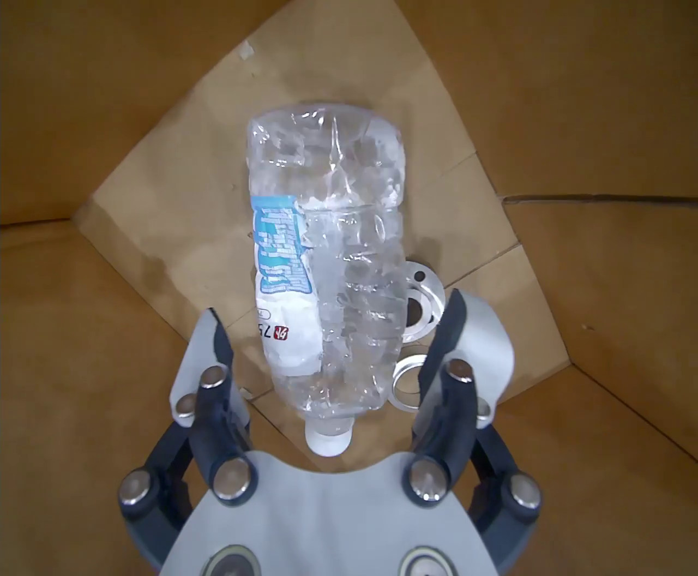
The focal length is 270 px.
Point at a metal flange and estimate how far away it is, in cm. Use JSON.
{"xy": [422, 300], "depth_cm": 17.0}
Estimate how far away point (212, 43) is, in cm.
11.0
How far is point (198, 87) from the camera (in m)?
0.134
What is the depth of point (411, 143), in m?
0.147
